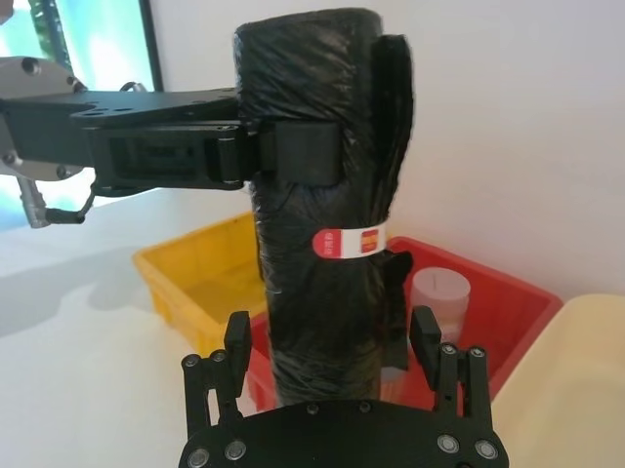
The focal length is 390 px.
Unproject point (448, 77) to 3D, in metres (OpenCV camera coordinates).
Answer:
(0.147, -0.171, 0.416)

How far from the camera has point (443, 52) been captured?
40.9cm

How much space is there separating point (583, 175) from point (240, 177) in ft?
1.196

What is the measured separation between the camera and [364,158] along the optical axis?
0.404 ft

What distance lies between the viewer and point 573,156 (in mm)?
358

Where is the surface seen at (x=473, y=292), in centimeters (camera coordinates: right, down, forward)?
(16.6, 6.1, 40.0)

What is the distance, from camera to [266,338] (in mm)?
326

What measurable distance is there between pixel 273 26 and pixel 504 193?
1.236ft

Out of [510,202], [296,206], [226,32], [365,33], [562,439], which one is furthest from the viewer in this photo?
[226,32]

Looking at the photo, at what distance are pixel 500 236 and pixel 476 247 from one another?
0.033 meters

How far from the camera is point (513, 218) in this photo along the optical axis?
0.420 metres

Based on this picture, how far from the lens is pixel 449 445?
0.099 metres

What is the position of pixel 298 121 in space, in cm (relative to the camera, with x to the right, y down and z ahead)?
(-0.5, -3.6, 12.1)

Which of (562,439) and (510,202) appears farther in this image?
(510,202)

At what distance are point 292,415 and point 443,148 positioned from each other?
1.332ft

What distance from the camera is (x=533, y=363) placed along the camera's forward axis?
1.022 ft

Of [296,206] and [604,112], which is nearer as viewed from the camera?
[296,206]

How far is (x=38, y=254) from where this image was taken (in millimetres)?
538

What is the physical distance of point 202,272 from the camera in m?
0.471

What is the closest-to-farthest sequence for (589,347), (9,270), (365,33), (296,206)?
(365,33)
(296,206)
(589,347)
(9,270)

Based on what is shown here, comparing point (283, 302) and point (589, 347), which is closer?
point (283, 302)

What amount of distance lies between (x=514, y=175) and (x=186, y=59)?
676 millimetres

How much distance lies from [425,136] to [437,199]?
3.10 inches
